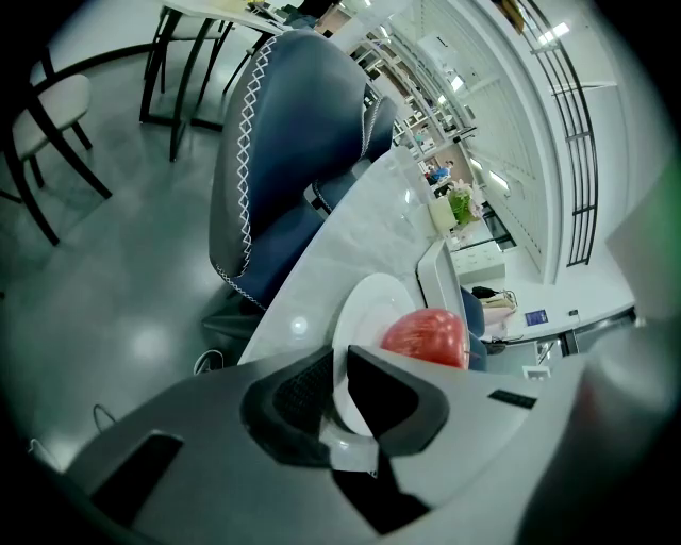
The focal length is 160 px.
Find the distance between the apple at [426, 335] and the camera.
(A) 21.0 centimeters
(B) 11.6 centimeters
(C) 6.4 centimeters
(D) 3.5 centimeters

B

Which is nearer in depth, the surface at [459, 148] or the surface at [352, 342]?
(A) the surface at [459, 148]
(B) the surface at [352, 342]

B

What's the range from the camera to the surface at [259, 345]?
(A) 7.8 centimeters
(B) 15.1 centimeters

A

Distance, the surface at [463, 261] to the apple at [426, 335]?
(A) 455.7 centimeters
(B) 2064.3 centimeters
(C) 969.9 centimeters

A

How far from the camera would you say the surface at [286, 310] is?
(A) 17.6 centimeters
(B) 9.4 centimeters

B

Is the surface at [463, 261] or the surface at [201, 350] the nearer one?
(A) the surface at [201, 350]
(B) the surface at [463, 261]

A

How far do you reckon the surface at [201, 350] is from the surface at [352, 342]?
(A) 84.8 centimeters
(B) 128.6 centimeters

A

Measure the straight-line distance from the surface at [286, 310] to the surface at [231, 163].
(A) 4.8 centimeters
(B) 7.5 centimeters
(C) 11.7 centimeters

C

